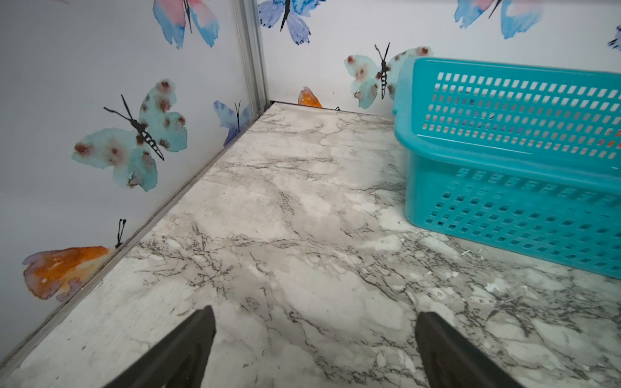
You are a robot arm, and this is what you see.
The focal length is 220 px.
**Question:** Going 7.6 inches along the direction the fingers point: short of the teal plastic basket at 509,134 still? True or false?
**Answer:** True

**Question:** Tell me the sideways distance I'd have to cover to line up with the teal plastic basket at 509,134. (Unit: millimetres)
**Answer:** Around 292 millimetres right.

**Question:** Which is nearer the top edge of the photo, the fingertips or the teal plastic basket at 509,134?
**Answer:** The teal plastic basket at 509,134 is closer to the top edge than the fingertips.

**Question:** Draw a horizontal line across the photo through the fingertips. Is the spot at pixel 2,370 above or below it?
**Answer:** In the photo, the spot at pixel 2,370 is below the fingertips.

